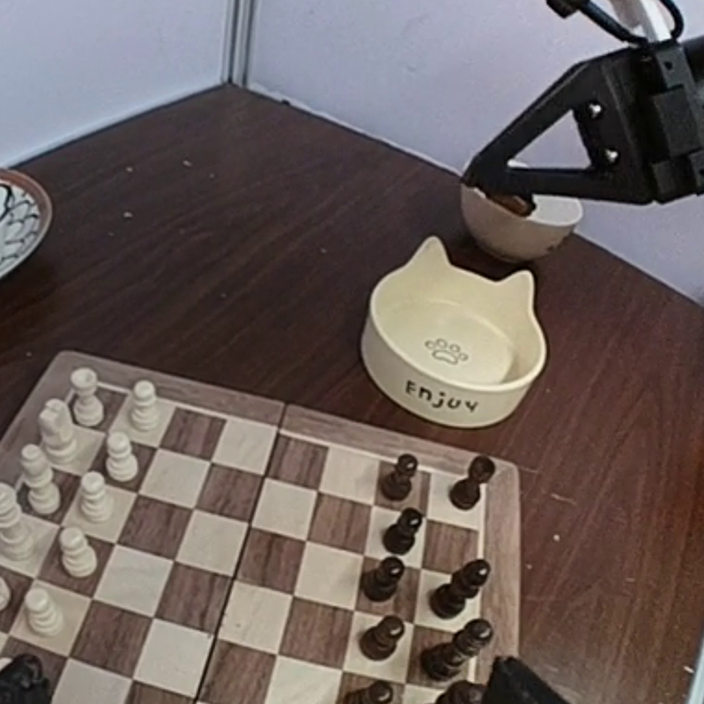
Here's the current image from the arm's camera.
(1) How far away is the cream cat-faced bowl seen at column 452, row 345 from the hand's fingertips?
Solution: about 373mm
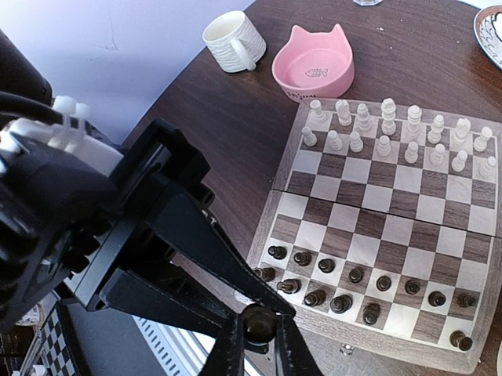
(2) How far away is the pink bowl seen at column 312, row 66 from the hand's fingertips?
Solution: about 401mm
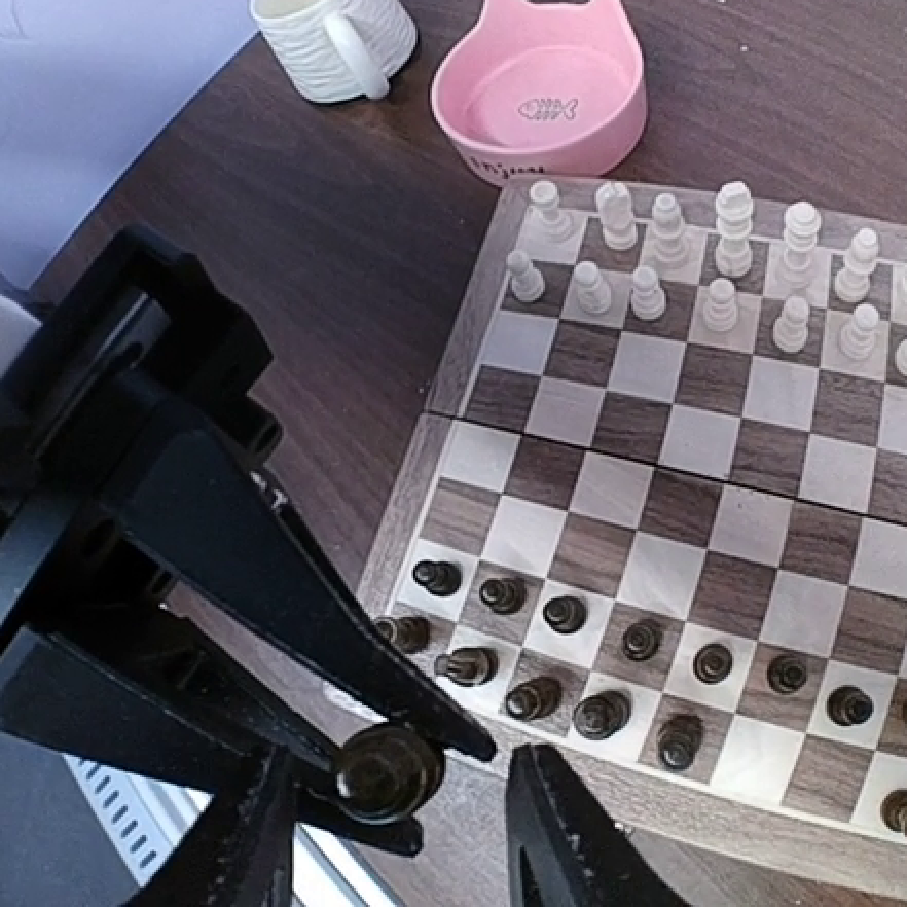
(3) How far away is the white mug seen at column 330, row 17 from the hand's fingertips?
Solution: about 437mm
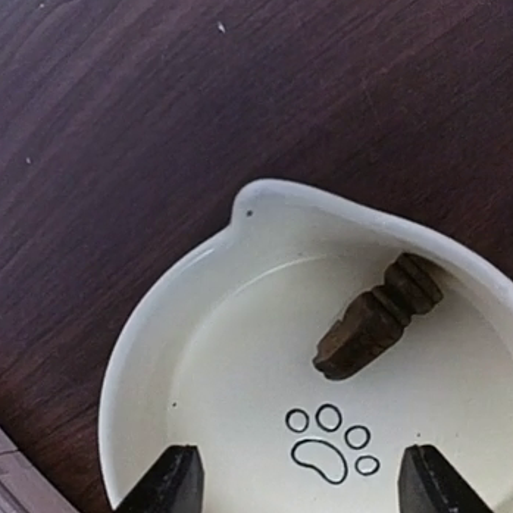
(4) How far away is the white bowl seen at column 485, row 379 from the hand's fingertips?
Solution: about 60mm
